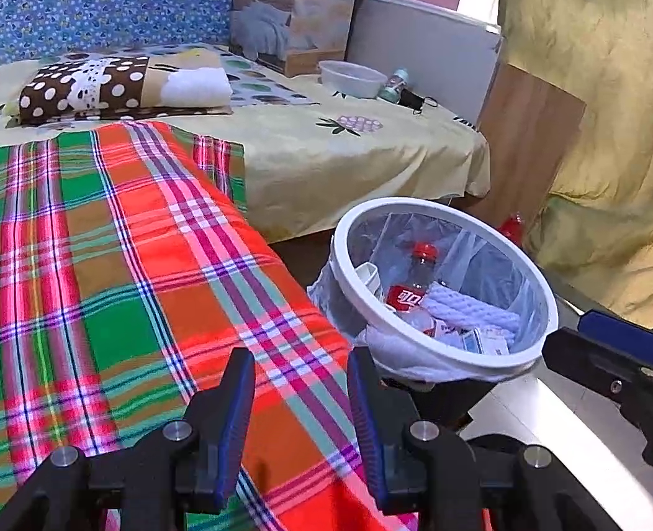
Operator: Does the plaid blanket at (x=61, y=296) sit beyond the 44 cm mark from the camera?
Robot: no
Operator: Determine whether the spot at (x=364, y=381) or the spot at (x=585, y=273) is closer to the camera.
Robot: the spot at (x=364, y=381)
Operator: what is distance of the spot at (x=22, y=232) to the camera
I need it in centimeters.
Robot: 25.0 cm
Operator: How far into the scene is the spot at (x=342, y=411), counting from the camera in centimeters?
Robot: 21.0 cm
